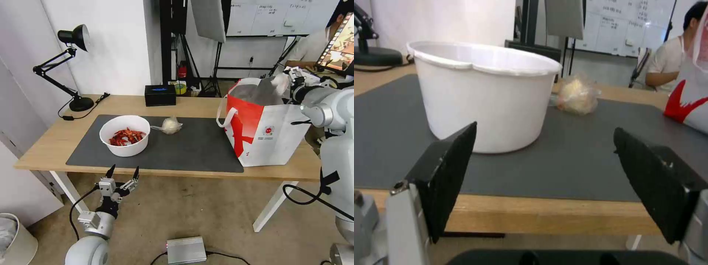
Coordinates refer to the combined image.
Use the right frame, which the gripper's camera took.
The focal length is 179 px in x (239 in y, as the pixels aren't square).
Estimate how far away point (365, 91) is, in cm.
35.7
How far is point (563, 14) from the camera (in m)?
1.726
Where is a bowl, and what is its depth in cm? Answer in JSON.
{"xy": [483, 92], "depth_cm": 19.9}
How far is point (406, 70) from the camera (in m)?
0.526
